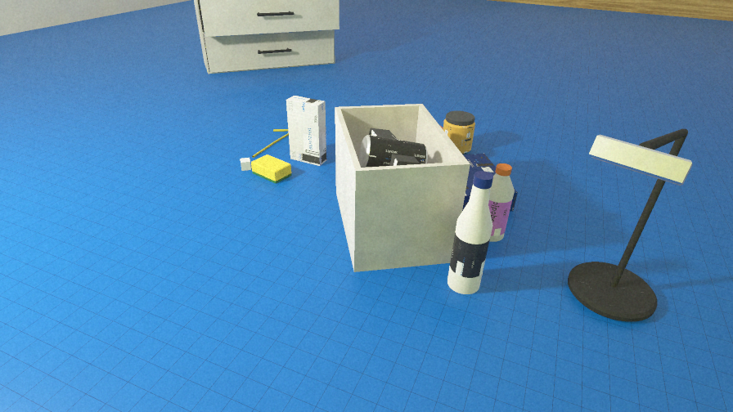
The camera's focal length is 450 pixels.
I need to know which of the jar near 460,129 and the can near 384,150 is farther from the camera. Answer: the jar
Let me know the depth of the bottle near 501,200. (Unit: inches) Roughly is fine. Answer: 35 inches
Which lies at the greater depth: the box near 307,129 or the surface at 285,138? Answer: the surface at 285,138
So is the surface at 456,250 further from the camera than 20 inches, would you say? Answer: yes
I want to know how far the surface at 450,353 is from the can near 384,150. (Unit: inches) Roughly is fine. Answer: 15 inches
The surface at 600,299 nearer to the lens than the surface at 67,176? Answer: yes
